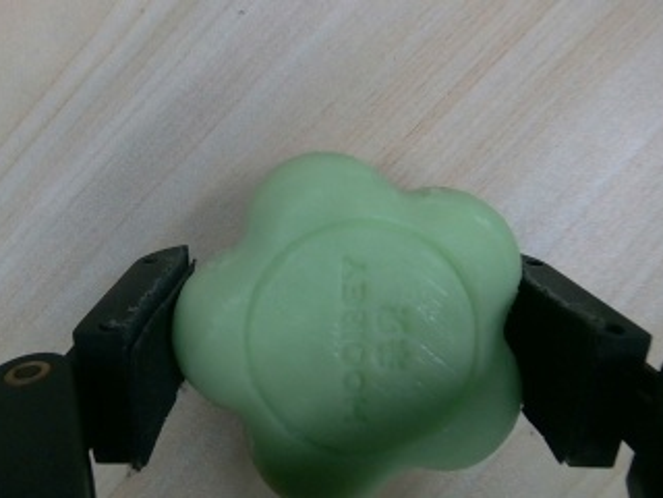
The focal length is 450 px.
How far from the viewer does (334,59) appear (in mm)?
113

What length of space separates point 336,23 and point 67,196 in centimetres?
8.1

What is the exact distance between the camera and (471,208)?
0.256 feet

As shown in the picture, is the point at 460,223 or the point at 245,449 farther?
the point at 245,449

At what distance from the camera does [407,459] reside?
7.6 centimetres

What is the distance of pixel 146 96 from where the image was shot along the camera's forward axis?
0.109 meters

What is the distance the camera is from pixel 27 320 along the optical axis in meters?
0.107

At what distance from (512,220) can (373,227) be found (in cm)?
5.9

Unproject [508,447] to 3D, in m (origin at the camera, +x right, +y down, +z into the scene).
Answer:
(0.044, 0.050, 0.116)

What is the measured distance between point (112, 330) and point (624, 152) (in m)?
0.124

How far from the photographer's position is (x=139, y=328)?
0.219 feet

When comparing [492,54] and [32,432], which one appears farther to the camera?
[492,54]

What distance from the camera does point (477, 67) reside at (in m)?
0.116

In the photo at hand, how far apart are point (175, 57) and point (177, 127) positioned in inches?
0.71

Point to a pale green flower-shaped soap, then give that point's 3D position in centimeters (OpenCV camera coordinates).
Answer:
(355,335), at (0.4, 1.4, 7.1)

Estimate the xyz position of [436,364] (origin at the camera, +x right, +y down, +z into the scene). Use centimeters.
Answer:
(1.7, 1.8, 7.3)

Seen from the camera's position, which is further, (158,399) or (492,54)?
(492,54)

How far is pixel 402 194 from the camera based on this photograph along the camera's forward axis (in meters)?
0.077
